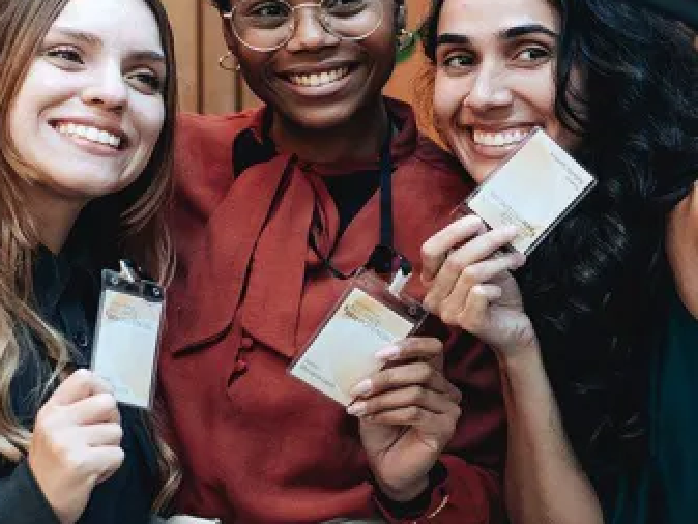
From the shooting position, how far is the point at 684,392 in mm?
1483

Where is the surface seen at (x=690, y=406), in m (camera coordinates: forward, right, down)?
(1.48, 0.36, 0.15)

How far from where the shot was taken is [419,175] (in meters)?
1.76

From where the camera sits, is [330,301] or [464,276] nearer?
[464,276]

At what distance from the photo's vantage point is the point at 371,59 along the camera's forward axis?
175cm

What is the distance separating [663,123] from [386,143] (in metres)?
0.40

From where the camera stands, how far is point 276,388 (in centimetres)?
164

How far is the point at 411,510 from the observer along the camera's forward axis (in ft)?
5.34

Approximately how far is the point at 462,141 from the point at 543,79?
0.13m

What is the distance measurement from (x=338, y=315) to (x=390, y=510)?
0.28 m

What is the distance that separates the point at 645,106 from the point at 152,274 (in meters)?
0.62

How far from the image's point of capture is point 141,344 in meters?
1.39

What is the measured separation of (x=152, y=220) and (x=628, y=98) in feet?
1.91

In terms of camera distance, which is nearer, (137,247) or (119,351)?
(119,351)

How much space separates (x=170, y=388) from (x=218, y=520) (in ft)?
0.54

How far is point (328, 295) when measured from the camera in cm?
167

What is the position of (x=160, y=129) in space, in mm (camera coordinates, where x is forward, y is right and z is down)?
(1613, -216, -152)

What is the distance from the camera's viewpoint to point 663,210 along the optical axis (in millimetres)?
1462

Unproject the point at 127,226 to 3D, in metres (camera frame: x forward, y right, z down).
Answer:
(1.68, -0.26, -0.04)

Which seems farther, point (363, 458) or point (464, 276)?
point (363, 458)

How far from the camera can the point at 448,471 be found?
170 centimetres
